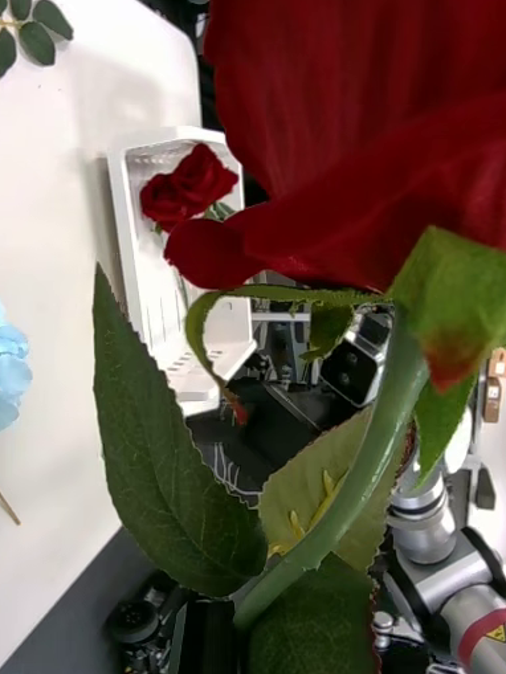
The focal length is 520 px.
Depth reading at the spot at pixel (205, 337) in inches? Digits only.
37.9
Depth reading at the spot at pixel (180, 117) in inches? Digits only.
35.8
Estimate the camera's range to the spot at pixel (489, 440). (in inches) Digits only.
229.5
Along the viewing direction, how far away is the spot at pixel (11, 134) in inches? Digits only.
20.5
